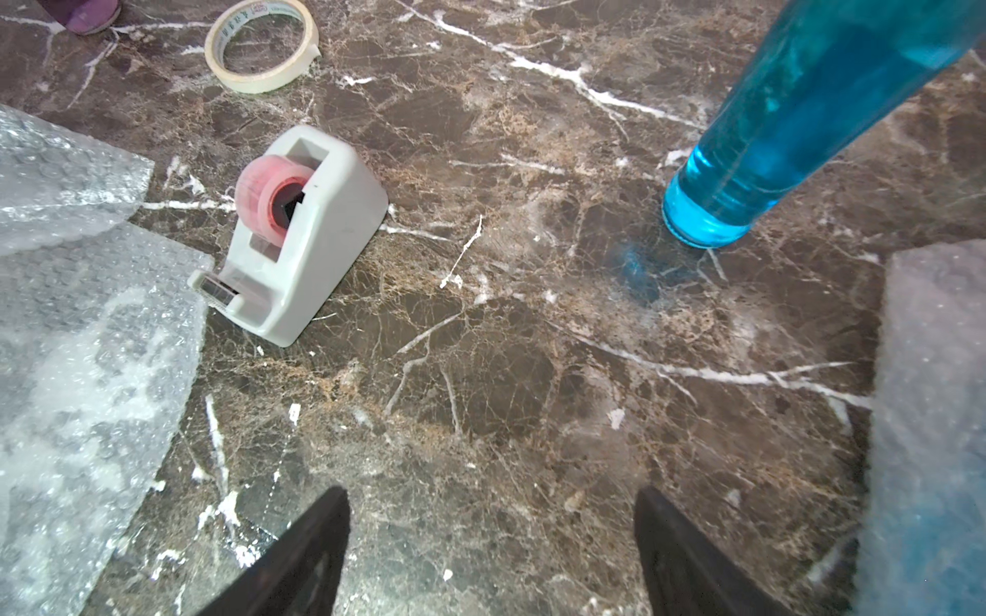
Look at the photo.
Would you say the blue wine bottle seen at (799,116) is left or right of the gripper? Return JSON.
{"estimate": "right"}
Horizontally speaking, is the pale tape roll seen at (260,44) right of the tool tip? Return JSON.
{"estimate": false}
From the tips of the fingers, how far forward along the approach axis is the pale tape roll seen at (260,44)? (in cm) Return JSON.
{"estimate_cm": 29.4}
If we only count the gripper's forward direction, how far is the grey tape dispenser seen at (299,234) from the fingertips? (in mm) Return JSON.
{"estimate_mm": 129}
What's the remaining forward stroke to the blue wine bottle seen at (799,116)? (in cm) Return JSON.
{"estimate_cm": 8.9}
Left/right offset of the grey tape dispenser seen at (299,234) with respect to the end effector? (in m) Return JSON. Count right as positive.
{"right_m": -0.110}
